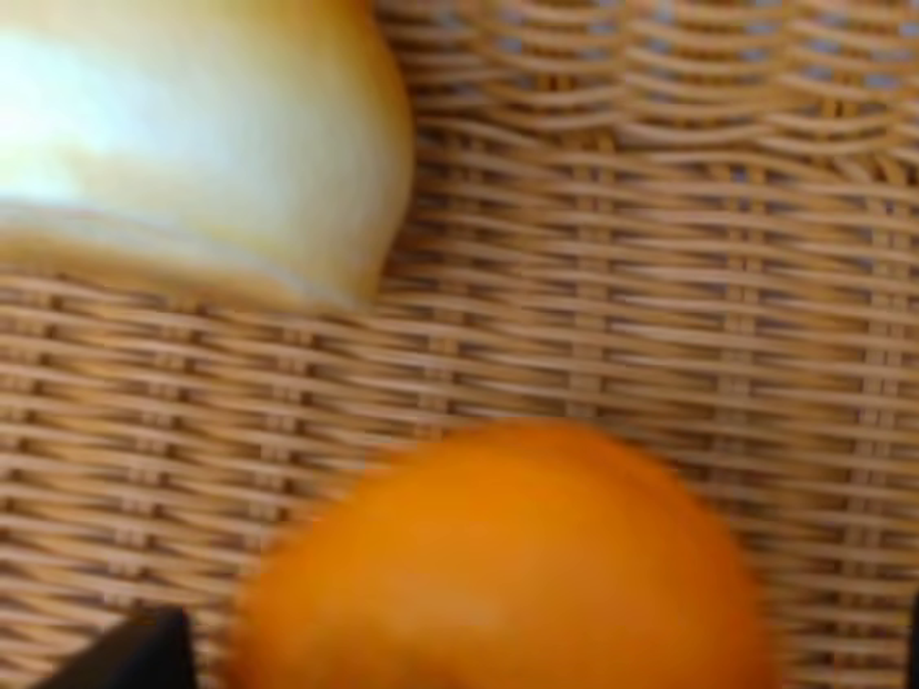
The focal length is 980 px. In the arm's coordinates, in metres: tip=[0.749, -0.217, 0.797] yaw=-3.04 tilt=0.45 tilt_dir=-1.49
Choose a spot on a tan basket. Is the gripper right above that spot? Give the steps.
Tan basket: at (696, 292)
Going straight down, the gripper lands at: (556, 650)
Error right in the picture ≈ 0.030 m
Error up in the picture ≈ 0.053 m
Picture right, in the arm's axes = (cos(yaw), sin(yaw)) = (cos(-3.04), sin(-3.04)) = (-0.995, -0.101)
Picture up, in the arm's axes = (-sin(yaw), cos(yaw)) = (0.101, -0.995)
Move = error right × picture right + error up × picture up = 0.030 × (-0.995, -0.101) + 0.053 × (0.101, -0.995) = (-0.024, -0.056) m
New position = tip + move = (0.749, -0.217) + (-0.024, -0.056) = (0.725, -0.273) m
Length of the move = √((-0.024)² + (-0.056)²) = 0.061 m
Lined up (within 0.02 m)? 0.061 ≥ 0.02, so no
